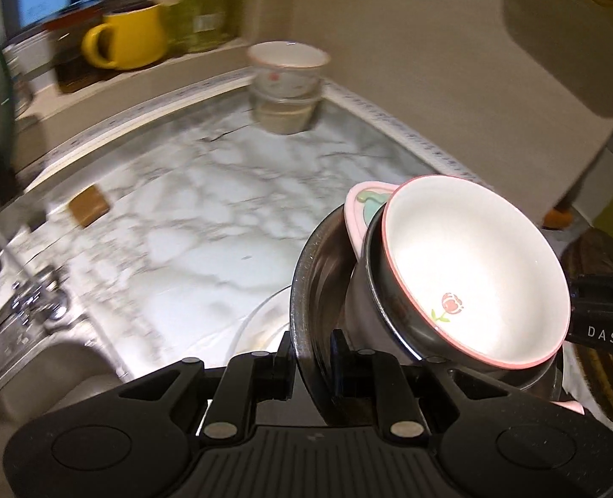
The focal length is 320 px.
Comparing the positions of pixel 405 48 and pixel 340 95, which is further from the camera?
pixel 340 95

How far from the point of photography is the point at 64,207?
328mm

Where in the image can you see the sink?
(42, 360)

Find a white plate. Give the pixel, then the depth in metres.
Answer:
[258, 322], 0.260 metres

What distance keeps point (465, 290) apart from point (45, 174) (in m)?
0.45

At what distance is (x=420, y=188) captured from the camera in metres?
0.16

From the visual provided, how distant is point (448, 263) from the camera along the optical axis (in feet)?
0.54

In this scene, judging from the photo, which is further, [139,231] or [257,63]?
[257,63]

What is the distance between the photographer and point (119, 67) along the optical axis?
306 mm

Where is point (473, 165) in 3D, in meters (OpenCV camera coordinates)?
(0.226, -0.116, 0.385)

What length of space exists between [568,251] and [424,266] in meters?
0.50

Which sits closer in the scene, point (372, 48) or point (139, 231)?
point (139, 231)

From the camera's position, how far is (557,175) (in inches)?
11.79

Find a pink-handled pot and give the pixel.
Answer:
(360, 207)

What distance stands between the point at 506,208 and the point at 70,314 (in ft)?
1.34

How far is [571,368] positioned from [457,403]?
0.46 metres

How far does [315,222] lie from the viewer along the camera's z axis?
385 millimetres

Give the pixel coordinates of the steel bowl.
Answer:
[314,275]

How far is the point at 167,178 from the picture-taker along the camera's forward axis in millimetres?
386

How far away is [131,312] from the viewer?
11.02 inches

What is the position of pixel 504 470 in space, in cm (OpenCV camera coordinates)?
(3.6, 4.0, 4.0)

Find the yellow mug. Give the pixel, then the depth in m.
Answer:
(125, 41), 0.281 m

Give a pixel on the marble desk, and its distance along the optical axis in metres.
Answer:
(199, 233), 0.346 metres
